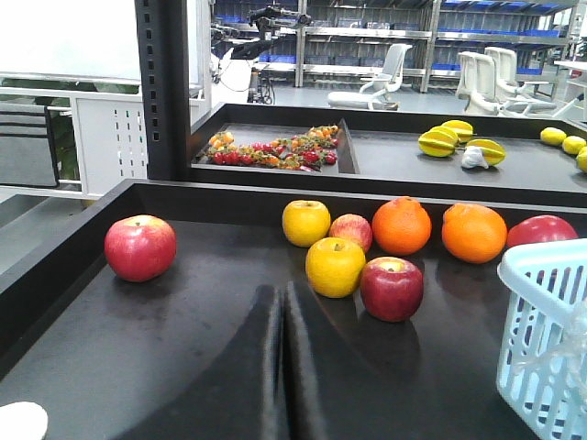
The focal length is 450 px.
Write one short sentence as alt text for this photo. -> Red, yellow and orange fruits sit in a black tray, with more produce and white chairs behind.
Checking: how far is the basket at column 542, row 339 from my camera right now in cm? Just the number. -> 38.7
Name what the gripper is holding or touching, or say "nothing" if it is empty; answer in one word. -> Nothing
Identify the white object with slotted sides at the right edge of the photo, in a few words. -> A white plastic basket
